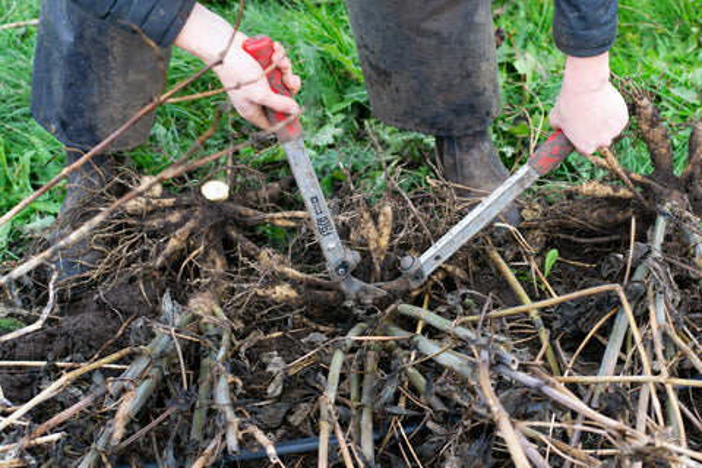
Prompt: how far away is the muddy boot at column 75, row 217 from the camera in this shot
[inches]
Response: About 50.1 in.

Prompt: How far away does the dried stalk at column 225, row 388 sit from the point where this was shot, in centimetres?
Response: Maybe 102.4 cm.

